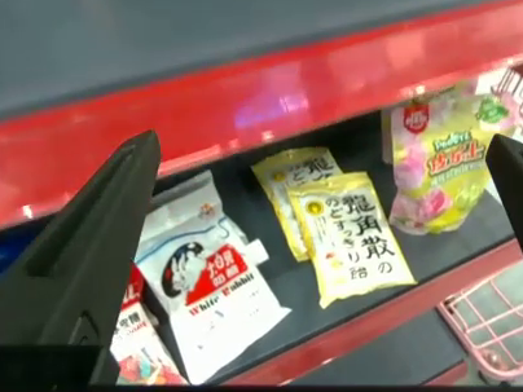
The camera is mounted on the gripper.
Quick check: width of the yellow printed packets seen at (354, 243)? 123 millimetres
Distance from the grey metal shelf seen at (269, 4) to the yellow printed packets seen at (354, 243)? 413 millimetres
between the yellow printed packets seen at (354, 243) and the grey metal shelf seen at (269, 4) which is further from camera the yellow printed packets
